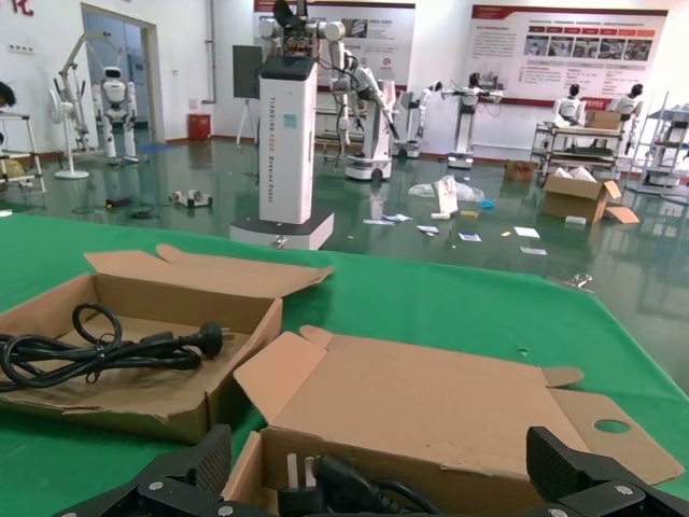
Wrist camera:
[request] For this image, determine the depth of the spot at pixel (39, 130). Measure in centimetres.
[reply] Maybe 514.5 cm.
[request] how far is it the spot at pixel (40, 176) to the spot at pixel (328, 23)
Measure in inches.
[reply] 144.5 in
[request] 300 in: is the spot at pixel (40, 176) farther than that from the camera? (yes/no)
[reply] no
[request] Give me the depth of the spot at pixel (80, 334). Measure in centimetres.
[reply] That's 48.1 cm.
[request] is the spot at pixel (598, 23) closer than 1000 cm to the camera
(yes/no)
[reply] yes
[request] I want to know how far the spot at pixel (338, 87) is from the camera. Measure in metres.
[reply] 3.188 m or so.
